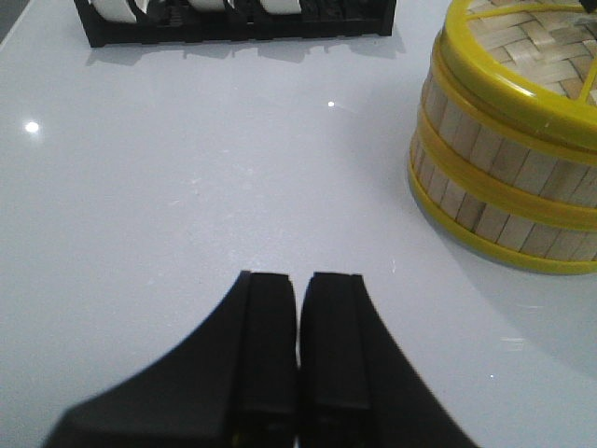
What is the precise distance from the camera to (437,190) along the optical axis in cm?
38.5

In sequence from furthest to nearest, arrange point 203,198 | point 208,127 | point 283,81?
point 283,81 > point 208,127 > point 203,198

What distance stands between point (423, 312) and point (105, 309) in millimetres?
237

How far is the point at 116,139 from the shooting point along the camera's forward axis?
47.5 centimetres

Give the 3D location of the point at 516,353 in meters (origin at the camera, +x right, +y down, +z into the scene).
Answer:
(0.151, 0.104, 0.321)

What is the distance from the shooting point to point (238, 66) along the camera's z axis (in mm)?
575

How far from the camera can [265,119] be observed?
1.650ft

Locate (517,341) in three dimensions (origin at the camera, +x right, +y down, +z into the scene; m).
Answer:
(0.154, 0.098, 0.327)

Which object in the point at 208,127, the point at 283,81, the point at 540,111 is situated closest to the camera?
the point at 540,111

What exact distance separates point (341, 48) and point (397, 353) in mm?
569

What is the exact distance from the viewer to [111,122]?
0.496 meters

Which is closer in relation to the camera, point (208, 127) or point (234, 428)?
point (234, 428)

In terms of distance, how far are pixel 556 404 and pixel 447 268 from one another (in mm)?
116

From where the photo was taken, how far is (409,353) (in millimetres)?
321

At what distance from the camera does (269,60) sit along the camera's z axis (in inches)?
23.01

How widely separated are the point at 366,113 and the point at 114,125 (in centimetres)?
27.4

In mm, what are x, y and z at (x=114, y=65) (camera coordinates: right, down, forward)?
(-231, -172, 576)

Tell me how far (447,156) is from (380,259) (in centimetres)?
9.7

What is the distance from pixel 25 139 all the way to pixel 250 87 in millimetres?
246

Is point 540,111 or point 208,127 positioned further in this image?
point 208,127

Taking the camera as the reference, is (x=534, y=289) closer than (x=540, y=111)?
No

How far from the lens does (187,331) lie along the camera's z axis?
1.082 feet

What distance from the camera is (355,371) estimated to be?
78mm
